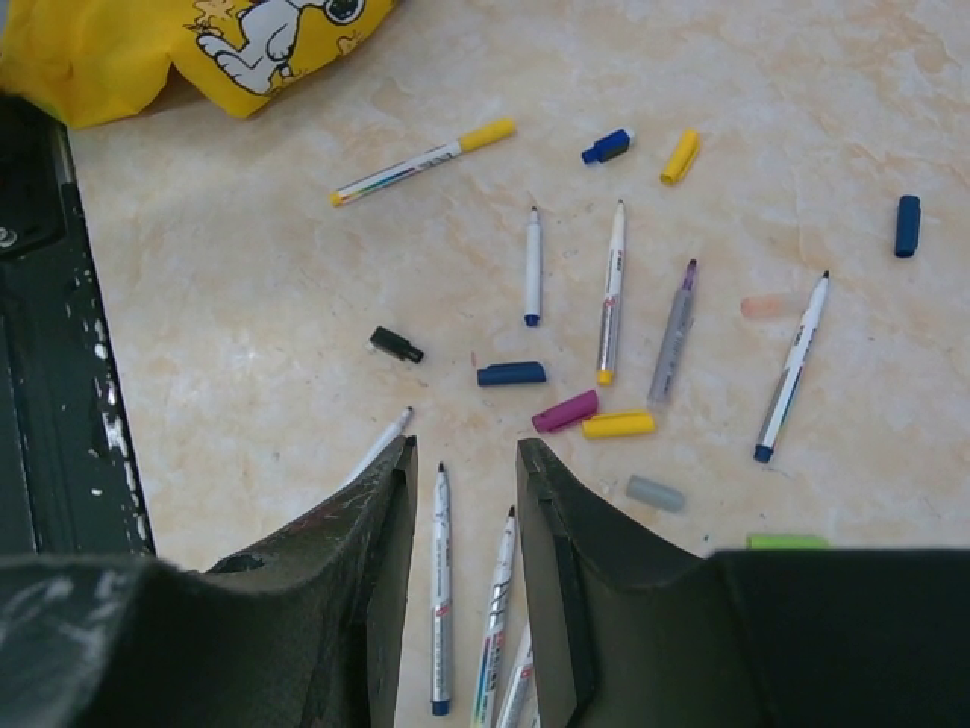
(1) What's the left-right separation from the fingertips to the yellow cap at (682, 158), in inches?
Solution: Right 5.5 in.
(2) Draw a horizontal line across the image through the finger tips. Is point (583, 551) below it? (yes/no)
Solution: Yes.
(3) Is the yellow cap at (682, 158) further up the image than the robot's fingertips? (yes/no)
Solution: Yes.
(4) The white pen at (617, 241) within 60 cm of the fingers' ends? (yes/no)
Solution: Yes.
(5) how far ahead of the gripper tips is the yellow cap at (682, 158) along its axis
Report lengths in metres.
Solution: 0.291 m.
